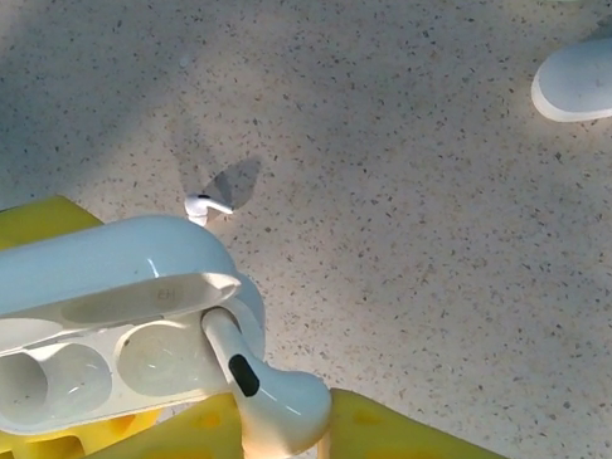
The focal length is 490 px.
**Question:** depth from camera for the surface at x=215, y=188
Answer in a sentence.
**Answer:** It's about 33.6 cm away.

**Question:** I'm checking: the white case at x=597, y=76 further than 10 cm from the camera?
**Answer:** yes

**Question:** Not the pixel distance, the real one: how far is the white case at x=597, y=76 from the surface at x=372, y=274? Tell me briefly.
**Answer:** Best guess: 16.6 cm.

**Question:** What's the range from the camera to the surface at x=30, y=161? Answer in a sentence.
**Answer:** I'd say 36.5 cm.

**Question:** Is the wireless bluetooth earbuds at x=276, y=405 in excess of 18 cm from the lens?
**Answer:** no

